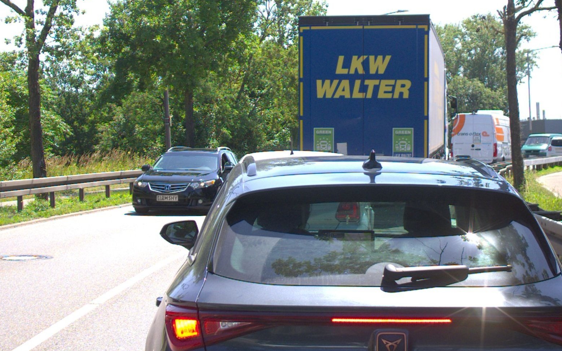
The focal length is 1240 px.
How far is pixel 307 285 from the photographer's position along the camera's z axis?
405 centimetres

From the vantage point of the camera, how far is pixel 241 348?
4.01m

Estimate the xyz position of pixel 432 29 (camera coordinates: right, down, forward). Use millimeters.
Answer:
(2907, -2777, 23761)

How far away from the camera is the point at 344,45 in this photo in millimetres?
24171

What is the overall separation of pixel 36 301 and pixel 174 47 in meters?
26.5

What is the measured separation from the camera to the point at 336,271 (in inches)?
163

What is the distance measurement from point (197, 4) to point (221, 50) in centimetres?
274

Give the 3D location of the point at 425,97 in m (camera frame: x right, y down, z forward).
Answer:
(2.79, -1.49, 23.96)

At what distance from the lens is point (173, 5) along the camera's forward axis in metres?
38.2

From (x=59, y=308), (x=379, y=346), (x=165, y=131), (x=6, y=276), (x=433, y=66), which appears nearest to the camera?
(x=379, y=346)

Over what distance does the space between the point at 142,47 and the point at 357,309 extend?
3578 centimetres

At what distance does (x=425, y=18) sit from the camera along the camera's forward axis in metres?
23.9

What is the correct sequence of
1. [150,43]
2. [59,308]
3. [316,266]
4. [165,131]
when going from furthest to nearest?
1. [165,131]
2. [150,43]
3. [59,308]
4. [316,266]

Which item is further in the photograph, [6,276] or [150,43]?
[150,43]

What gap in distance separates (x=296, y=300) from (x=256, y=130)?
50739 millimetres

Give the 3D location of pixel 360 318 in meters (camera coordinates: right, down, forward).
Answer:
(0.24, 0.44, 3.83)

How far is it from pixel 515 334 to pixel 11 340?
643 cm

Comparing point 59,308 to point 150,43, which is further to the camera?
point 150,43

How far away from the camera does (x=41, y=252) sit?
1686 cm

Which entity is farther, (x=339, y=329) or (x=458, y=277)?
(x=458, y=277)

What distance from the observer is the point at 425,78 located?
23941 millimetres

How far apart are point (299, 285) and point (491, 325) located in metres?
0.62

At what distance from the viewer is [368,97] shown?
24.1 meters
